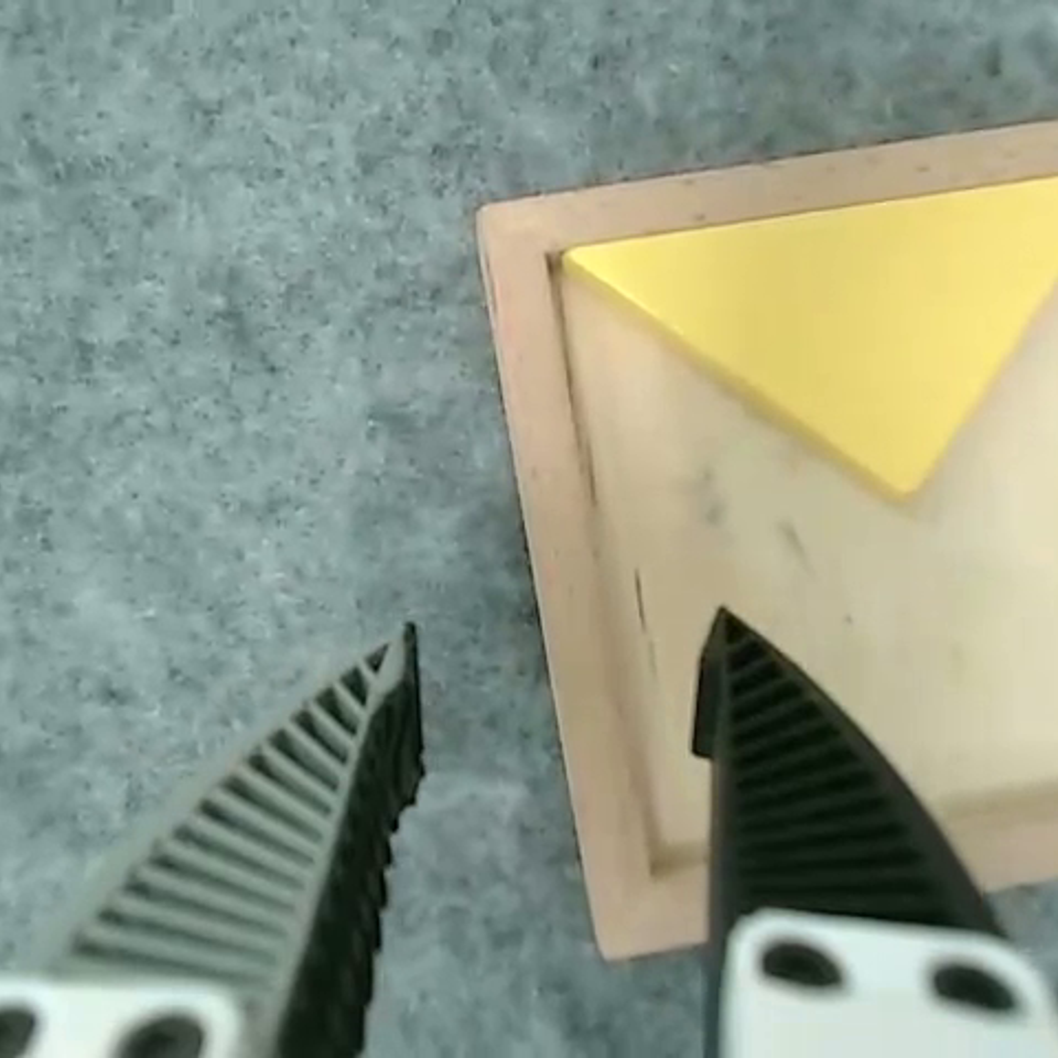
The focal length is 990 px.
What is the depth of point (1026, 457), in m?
0.170
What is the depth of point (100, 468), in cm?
16.7
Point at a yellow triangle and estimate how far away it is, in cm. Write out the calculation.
Location: (856, 311)
Edges: (844, 208), (884, 487)
Size in the image = √((884 - 844)² + (487 - 208)²) = 282 px
Real size ≈ 4.7 cm
Distance from the camera = focal length × real size / size in the image = 990 × 4.7 / 282 = 16.5 cm
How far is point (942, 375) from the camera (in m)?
0.163
